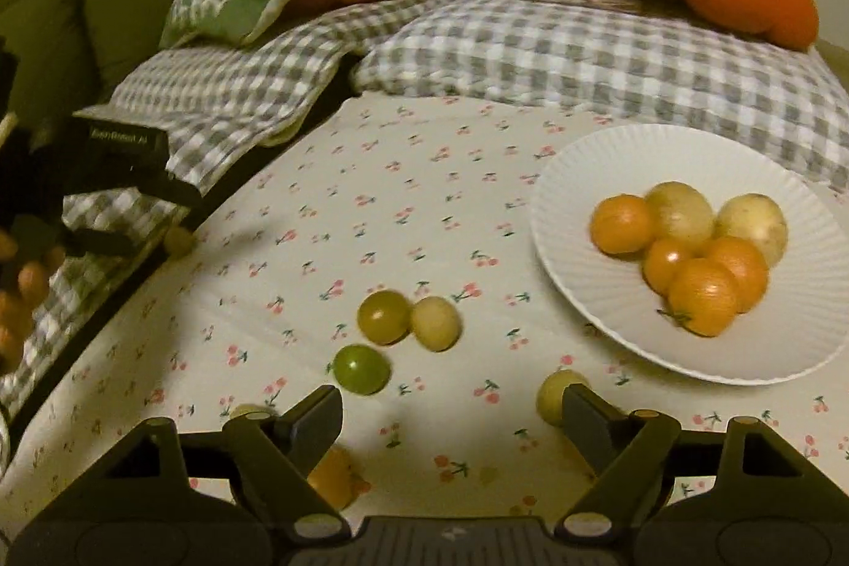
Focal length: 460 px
Holding the camera still, in which sideways direction must the white ribbed plate at (801, 325) be moved to be centred in the image? Left.
With the gripper fingers opening to 10 millimetres, is the small dull-green round fruit at (361, 369) narrow enough to fit between them? Return a boolean. False
State whether the small dull-green round fruit at (361, 369) lies to the right or left of the white ribbed plate at (801, 325) as seen in the image. Left.
